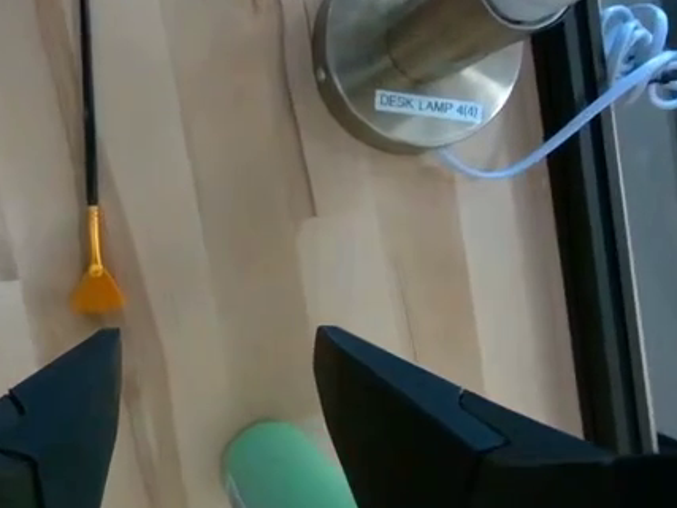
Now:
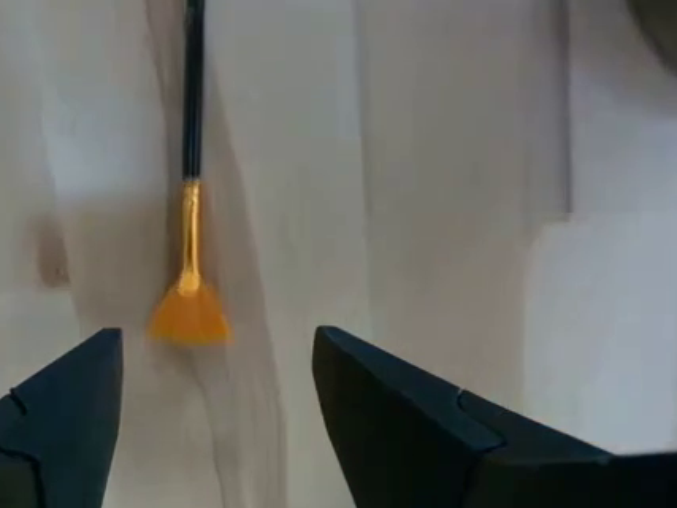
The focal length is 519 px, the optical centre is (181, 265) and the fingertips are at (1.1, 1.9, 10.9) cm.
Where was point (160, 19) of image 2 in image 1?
[68, 115]
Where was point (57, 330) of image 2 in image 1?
[10, 310]
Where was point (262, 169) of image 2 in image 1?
[135, 198]
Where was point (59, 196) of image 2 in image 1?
[9, 221]
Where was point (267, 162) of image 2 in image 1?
[138, 194]
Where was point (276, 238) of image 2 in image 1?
[148, 241]
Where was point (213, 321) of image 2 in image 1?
[113, 296]
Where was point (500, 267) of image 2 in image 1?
[282, 252]
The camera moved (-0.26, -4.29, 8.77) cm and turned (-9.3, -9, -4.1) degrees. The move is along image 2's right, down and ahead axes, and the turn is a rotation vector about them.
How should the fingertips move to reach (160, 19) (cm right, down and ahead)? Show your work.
Match in image 1: (68, 115)
Lens distortion: small
Corrected for the turn = (68, 115) rotated by (9.3, 9, 4.1) degrees = (161, 17)
Shift in y = 17 - 19 = -2 px, too small to triangulate
Estimated depth ≈ 14.1 cm
Right of the camera = (x - centre x) × depth / focal length = (160 - 181) × 14.1 / 519 = -0.6 cm
Down from the camera = (y - centre y) × depth / focal length = (19 - 265) × 14.1 / 519 = -6.7 cm
From the fingertips = (right, down, depth) - fingertips = (-0.6, -6.7, 14.1) - (1.1, 1.9, 10.9) = (-1.7, -8.6, 3.2) cm
Would closing now pinch that exact spot? no
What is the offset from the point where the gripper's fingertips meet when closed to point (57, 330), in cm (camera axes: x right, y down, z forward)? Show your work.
Match in image 1: (10, 310)
Lens distortion: small
Corrected for the turn = (10, 310) rotated by (9.3, 9, 4.1) degrees = (97, 216)
Shift in y = 216 - 330 = -114 px
Pixels from centre = 216 - 265 = -49 px
Depth = (focal length × move down - pixels from centre × move ahead) / shift = (519 × (-4.29) - (-49) × 8.77) / (-114) = (-2226.51 - (-429.73)) / (-114) = -1796.78 / (-114) = 15.8 cm
Right of the camera = (x - centre x) × depth / focal length = (57 - 181) × 15.8 / 519 = -3.8 cm
Down from the camera = (y - centre y) × depth / focal length = (330 - 265) × 15.8 / 519 = 2.0 cm
From the fingertips = (right, down, depth) - fingertips = (-3.8, 2.0, 15.8) - (1.1, 1.9, 10.9) = (-4.9, 0.1, 4.9) cm
Would closing now pinch that exact spot? no
